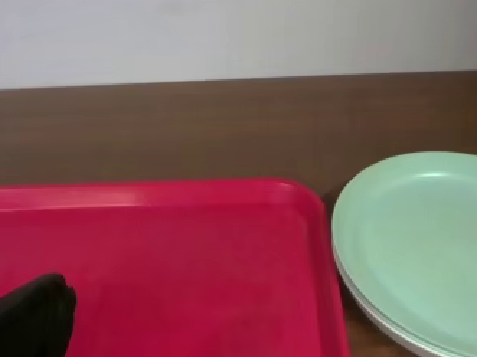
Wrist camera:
(1) How far to the left or right of where the gripper is pointing is the red tray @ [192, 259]? Roughly is fine.
Solution: Left: 73 mm
(2) How far does the hand need to go straight ahead to be even with the plate @ [456, 225]? Roughly is fine.
Solution: About 222 mm
(3) What depth does the camera see the red tray at? Roughly is fine.
Solution: About 335 mm
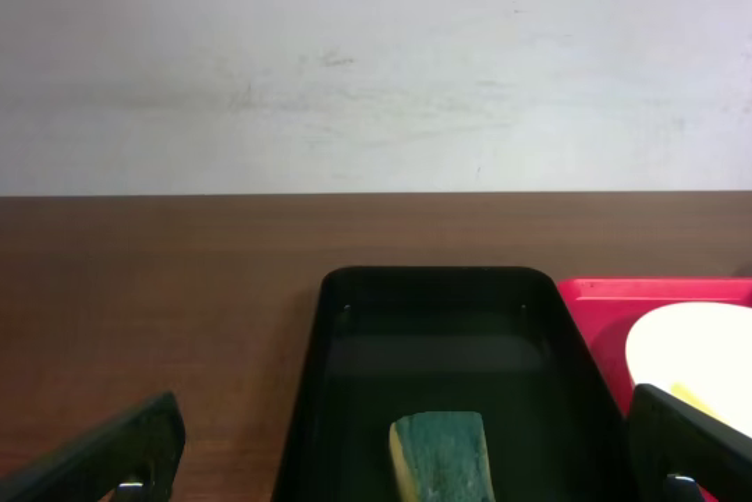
(4) How far to the left or right of where the gripper is pointing is the red tray @ [609, 301]? Roughly is fine.
Solution: Right: 184 mm
(5) How far does the hand need to go straight ahead to be even with the red tray @ [609, 301]? Roughly is fine.
Solution: About 280 mm
(6) What depth does the camera see the black tray @ [439, 339] at? Roughly is fine.
Solution: About 365 mm
